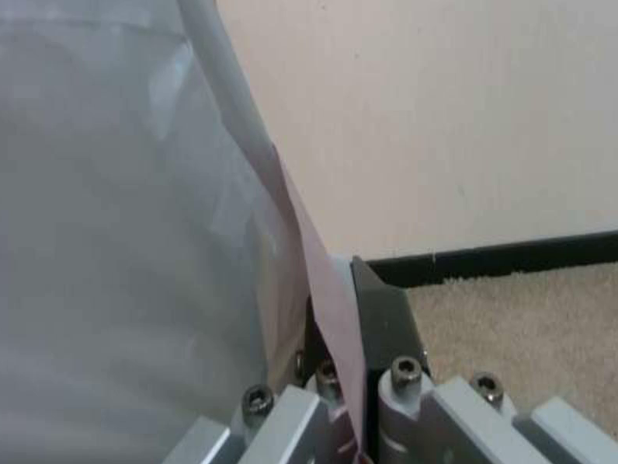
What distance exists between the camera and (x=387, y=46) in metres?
0.659

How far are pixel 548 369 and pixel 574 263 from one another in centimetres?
29.1

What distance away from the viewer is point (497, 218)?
0.780m

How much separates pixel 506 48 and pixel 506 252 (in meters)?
0.315

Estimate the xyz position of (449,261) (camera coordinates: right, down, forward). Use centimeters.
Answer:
(30.4, 4.8, 80.5)

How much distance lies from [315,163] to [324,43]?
0.165 metres

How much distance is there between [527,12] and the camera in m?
0.640

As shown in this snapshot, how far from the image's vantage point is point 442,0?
2.079 ft

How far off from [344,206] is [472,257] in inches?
11.64

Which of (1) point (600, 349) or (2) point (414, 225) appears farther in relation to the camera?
(2) point (414, 225)

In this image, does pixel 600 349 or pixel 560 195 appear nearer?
pixel 600 349

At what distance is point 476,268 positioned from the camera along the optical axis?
0.809 m

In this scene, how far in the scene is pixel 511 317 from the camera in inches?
27.58

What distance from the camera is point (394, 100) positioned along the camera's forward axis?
2.268 ft

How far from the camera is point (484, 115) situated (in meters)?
0.702

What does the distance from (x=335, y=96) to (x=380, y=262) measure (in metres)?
0.278

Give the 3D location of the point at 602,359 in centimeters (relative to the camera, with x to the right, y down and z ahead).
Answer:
(49.3, 16.0, 60.4)

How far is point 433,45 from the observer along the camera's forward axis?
0.658m

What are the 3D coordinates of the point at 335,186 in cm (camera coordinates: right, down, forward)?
(5.2, -6.8, 75.0)

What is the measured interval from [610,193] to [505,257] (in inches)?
9.37
